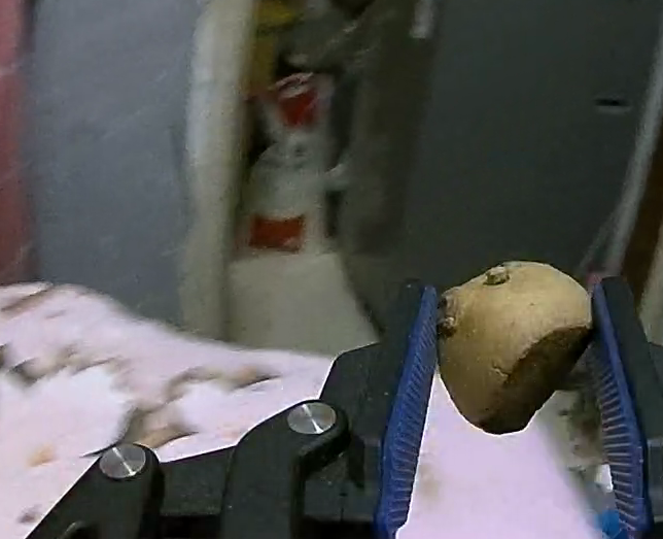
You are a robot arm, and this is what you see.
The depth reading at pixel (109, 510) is 7.4 cm.
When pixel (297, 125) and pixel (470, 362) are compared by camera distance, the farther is pixel (297, 125).
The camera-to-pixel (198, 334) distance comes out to 83.9 cm.
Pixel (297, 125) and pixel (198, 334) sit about 91.6 cm from each other.
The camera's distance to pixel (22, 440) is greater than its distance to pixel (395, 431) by 24.3 cm.
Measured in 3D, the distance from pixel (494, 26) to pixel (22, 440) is 100.3 cm.
